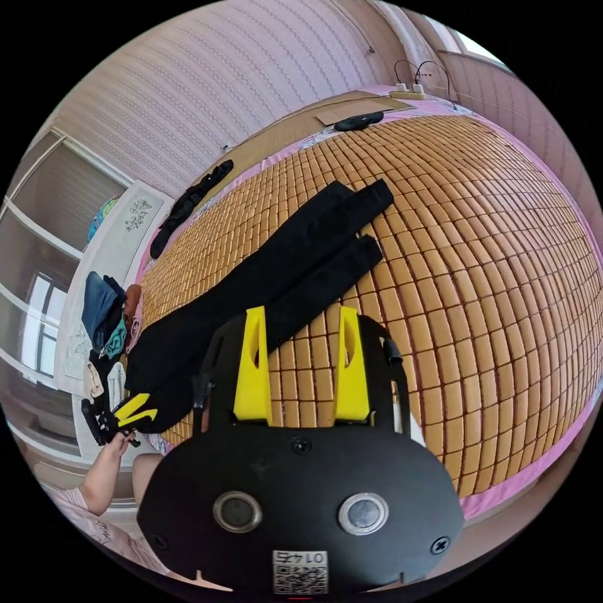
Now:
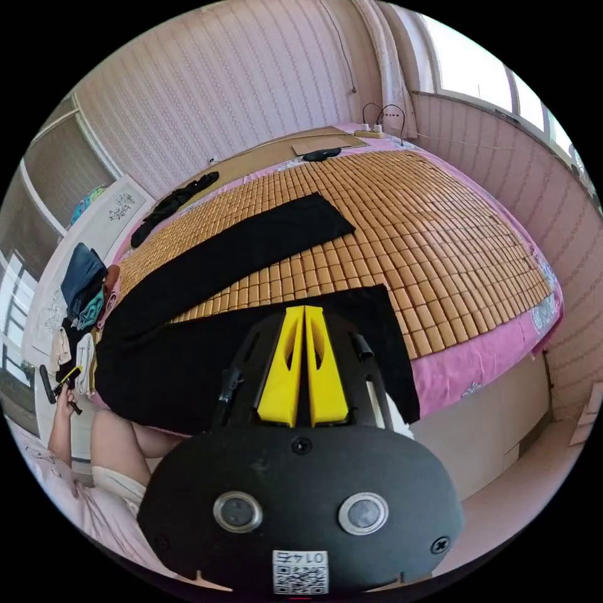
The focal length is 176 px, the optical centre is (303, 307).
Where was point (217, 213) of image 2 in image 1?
[230, 218]
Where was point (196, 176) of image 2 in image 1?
[210, 169]
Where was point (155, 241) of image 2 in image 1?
[171, 255]
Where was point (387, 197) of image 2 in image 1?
[482, 193]
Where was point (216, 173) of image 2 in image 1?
[230, 162]
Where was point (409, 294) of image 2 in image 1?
[516, 404]
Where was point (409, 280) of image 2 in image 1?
[523, 379]
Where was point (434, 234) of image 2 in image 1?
[552, 280]
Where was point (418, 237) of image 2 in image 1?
[538, 288]
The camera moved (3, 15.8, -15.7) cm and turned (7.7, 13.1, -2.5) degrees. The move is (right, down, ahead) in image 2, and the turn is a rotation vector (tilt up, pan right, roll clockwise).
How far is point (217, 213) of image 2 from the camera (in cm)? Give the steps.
Same point in image 1: (230, 218)
Lens distortion: too large to triangulate
Estimated depth ≈ 61.6 cm
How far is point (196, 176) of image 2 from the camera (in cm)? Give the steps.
Same point in image 1: (210, 169)
Lens distortion: too large to triangulate
Estimated depth ≈ 120.1 cm
